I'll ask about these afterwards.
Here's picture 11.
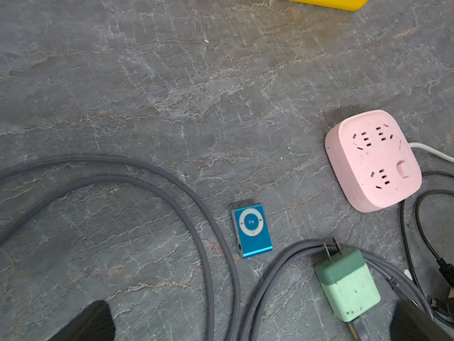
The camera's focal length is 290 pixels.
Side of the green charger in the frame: right.
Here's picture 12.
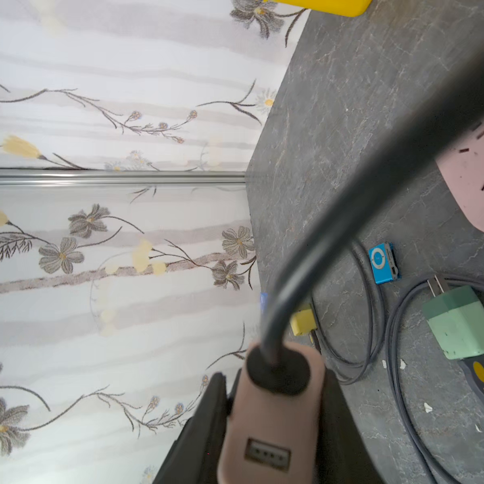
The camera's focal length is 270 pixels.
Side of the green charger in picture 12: right.
